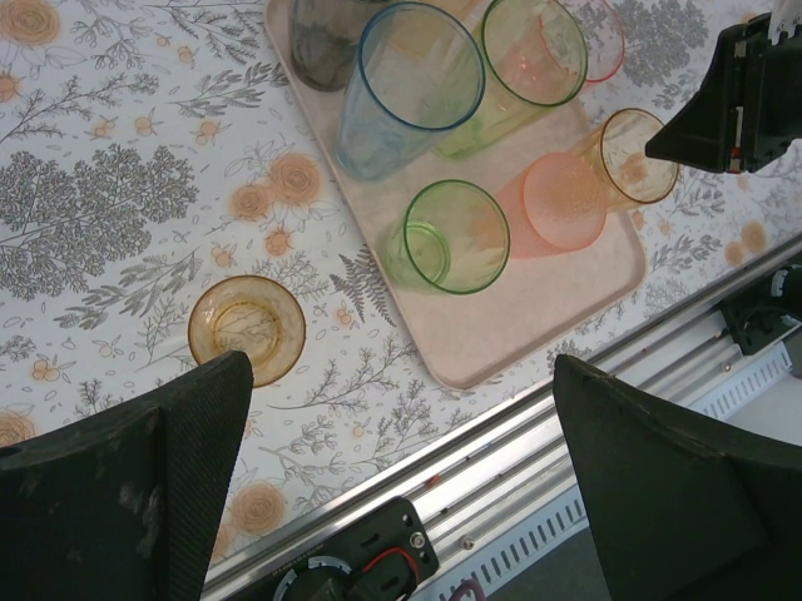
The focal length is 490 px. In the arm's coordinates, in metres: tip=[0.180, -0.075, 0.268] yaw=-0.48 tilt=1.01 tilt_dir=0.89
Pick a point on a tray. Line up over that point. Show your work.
Tray: at (471, 337)
Spot straight below the gripper: (305, 358)
Error right in the image ~ 0.150 m
Error up in the image ~ 0.018 m
Image right, in the arm's axes = (cos(yaw), sin(yaw)) = (cos(-0.48), sin(-0.48)) = (0.887, -0.462)
Image up, in the arm's axes = (-sin(yaw), cos(yaw)) = (0.462, 0.887)
Move = error right * image right + error up * image up = 0.150 * (0.887, -0.462) + 0.018 * (0.462, 0.887) = (0.141, -0.053) m
New position = tip + move = (0.180, -0.075) + (0.141, -0.053) = (0.321, -0.128) m
Length of the move = sqrt(0.141**2 + (-0.053)**2) = 0.151 m
Lined up before the move (within 0.02 m)? 0.151 >= 0.02, so no
